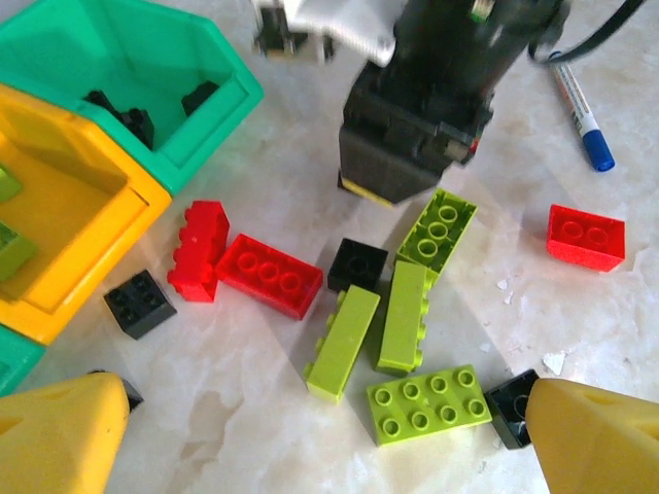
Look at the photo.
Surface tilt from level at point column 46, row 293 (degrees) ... 49
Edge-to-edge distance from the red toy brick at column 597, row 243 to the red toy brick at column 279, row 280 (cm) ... 15.1
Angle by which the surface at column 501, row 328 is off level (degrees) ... 0
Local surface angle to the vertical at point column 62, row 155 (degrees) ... 2
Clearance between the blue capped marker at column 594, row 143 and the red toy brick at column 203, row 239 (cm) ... 28.5
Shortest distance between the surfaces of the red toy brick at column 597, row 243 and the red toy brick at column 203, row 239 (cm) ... 21.6
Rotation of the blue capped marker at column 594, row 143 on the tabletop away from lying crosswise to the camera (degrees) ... 87
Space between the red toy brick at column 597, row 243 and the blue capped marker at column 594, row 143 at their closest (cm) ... 6.2
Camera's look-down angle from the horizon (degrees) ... 61
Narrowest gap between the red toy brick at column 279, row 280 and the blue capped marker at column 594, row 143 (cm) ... 23.5
